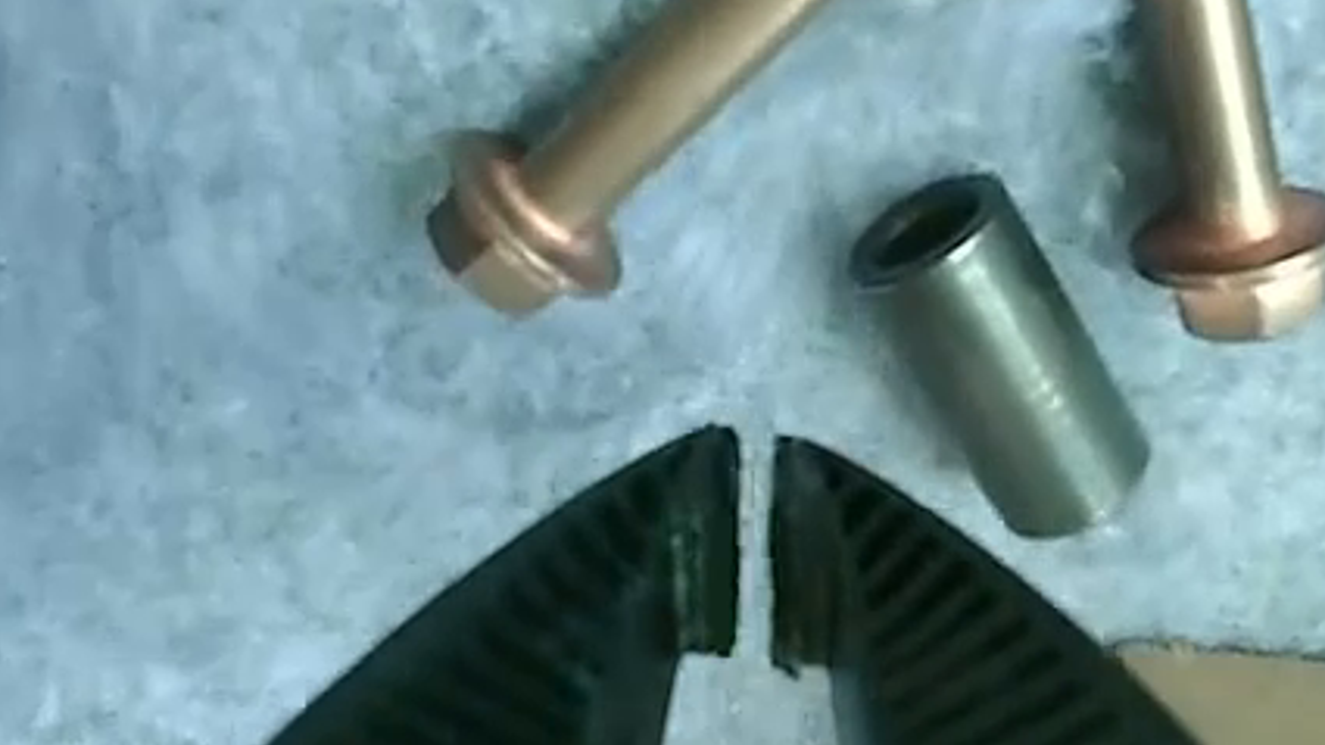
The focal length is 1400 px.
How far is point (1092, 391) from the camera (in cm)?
13.8
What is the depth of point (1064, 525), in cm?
14.0
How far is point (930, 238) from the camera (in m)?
0.14
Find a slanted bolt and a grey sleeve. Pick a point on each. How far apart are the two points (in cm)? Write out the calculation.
Slanted bolt: at (746, 23), depth ~ 12.6 cm
Grey sleeve: at (999, 353), depth ~ 13.3 cm
Gap in the image plane ~ 3.8 cm
Depth gap = 13.3 - 12.6 = 0.7 cm
Distance = sqrt(gap in the image plane**2 + depth gap**2) = sqrt(3.8**2 + 0.7**2) = 3.9 cm
